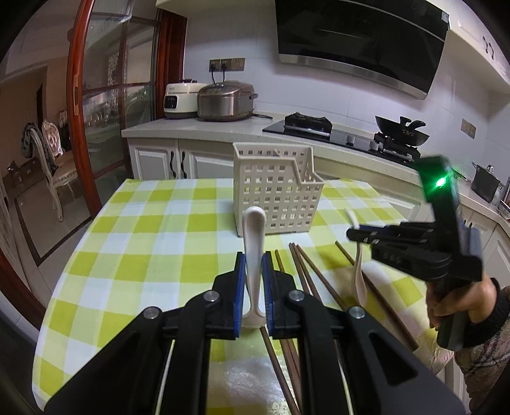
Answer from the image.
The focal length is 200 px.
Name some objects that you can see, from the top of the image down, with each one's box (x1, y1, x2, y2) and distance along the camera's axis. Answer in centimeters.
1. wall power socket: [209, 58, 245, 72]; 102.2 cm
2. silver rice cooker: [198, 80, 258, 121]; 83.8 cm
3. white rice cooker: [164, 81, 207, 119]; 93.3 cm
4. black gas stove: [262, 113, 420, 168]; 78.4 cm
5. black cooking pot: [375, 116, 429, 147]; 60.7 cm
6. white plastic basket: [233, 143, 324, 236]; 29.7 cm
7. brown wooden chopstick: [275, 250, 302, 410]; 18.0 cm

